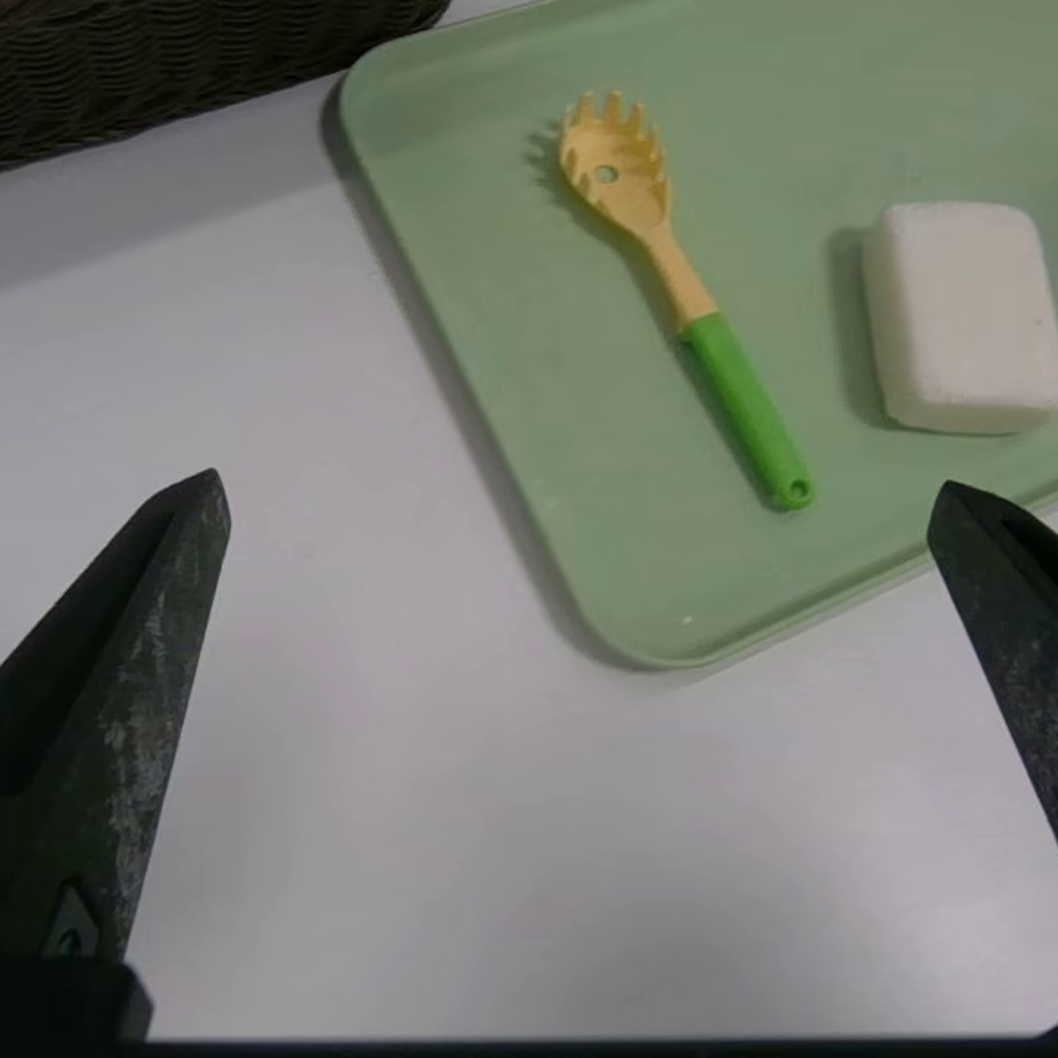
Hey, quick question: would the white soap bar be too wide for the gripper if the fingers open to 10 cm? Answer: no
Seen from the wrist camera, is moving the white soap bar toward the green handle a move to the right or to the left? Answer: left
